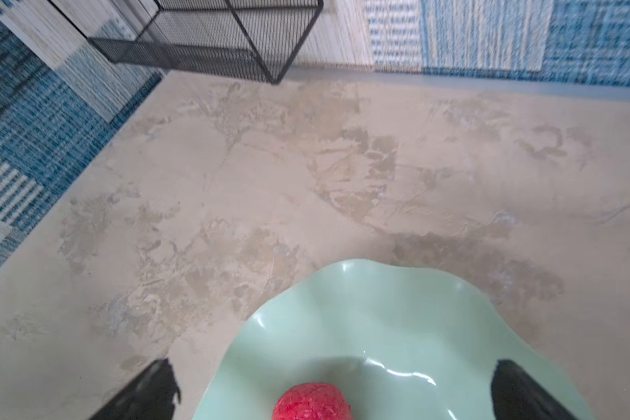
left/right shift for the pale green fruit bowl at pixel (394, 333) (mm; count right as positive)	+47
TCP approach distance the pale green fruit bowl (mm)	115
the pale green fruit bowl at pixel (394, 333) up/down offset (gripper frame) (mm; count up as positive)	-111
